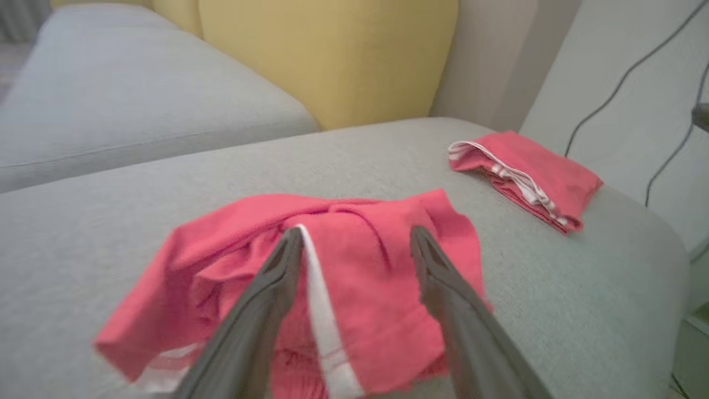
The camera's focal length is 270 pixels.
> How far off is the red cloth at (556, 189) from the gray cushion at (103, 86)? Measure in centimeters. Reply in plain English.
About 77.6 centimeters apart.
